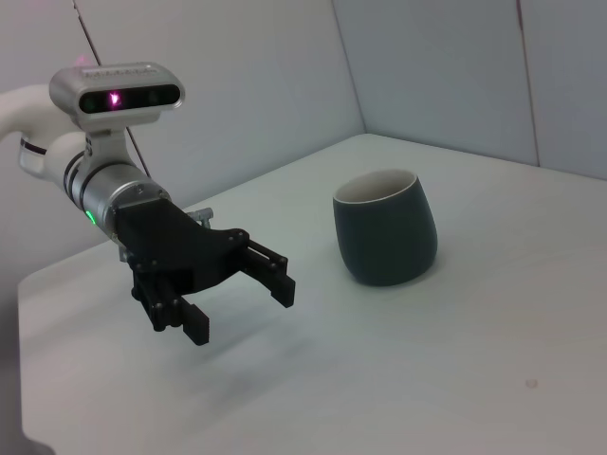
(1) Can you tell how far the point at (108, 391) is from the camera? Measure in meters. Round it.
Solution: 0.50
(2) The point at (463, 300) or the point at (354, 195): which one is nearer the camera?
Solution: point at (463, 300)
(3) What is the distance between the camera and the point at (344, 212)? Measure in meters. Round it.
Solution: 0.52
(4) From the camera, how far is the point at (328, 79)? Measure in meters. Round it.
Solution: 0.95
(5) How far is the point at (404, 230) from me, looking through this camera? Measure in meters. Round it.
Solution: 0.50
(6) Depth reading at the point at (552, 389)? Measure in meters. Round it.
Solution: 0.37
